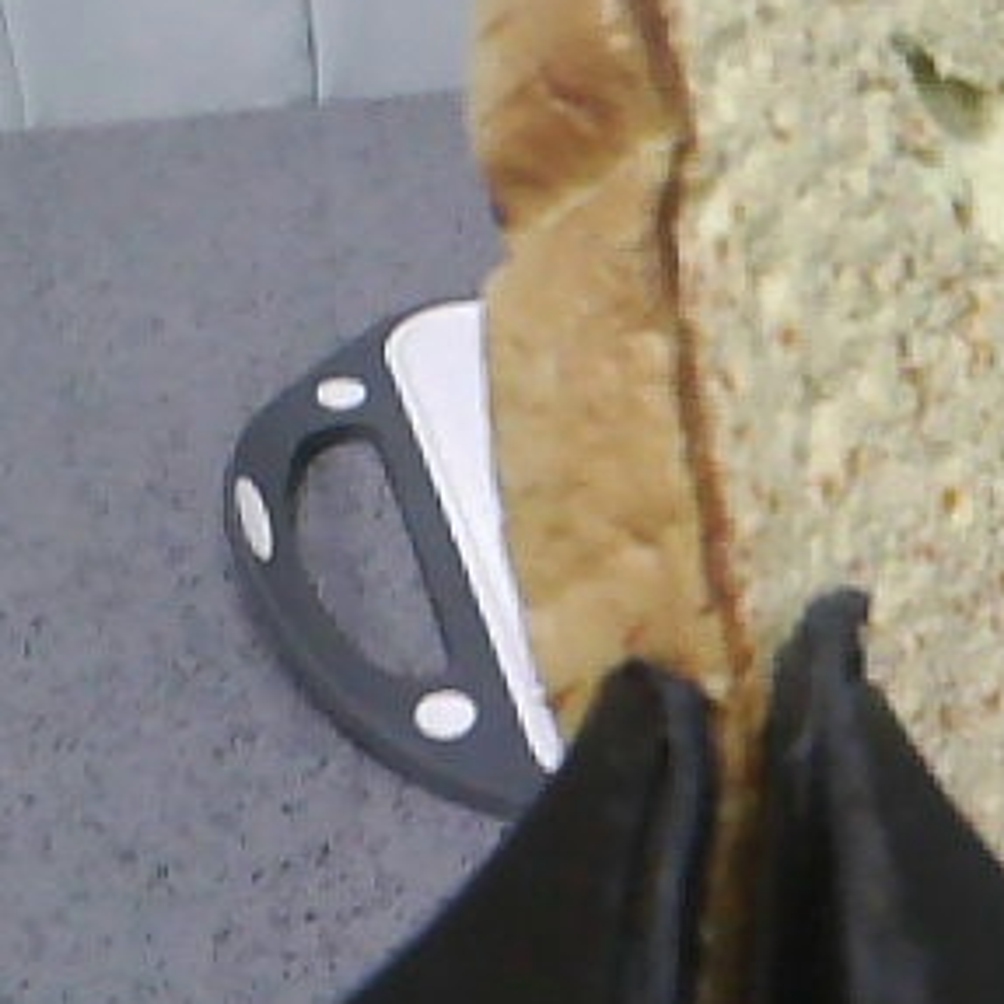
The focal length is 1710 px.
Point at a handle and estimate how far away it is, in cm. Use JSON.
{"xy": [449, 729], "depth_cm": 43.3}
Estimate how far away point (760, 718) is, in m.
0.120
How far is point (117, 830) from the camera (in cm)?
41.1
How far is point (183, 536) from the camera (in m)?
0.495
